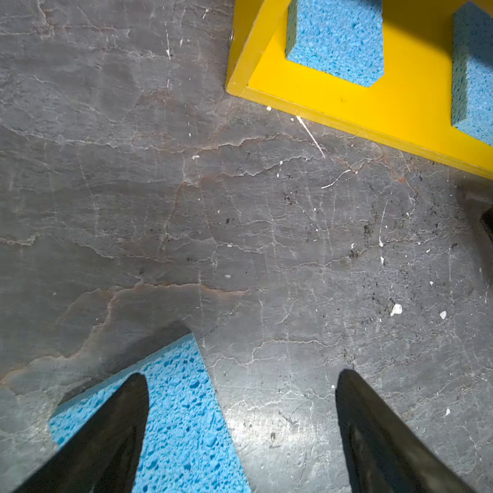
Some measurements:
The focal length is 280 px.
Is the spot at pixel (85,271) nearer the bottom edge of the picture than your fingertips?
No.
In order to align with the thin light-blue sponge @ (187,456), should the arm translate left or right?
Pretty sure it's left.
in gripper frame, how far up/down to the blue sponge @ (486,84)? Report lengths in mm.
Shift 90 mm up.
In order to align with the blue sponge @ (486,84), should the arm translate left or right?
Pretty sure it's right.
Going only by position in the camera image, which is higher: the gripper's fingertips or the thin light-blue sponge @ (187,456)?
In the camera image, the gripper's fingertips appear higher than the thin light-blue sponge @ (187,456).
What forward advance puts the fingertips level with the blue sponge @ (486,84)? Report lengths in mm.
224 mm along the approach axis.
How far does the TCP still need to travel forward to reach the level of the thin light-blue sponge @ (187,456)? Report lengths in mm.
Roughly 21 mm.
